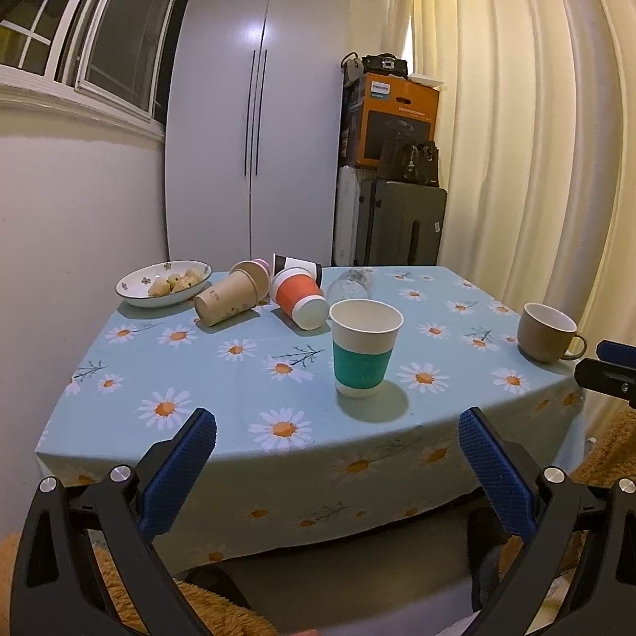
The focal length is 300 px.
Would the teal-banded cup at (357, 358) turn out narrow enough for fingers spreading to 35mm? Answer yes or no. No
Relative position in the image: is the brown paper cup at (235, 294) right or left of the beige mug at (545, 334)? left
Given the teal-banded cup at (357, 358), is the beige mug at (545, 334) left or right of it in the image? right
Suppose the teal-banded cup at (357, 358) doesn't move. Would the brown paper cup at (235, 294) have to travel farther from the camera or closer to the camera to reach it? closer
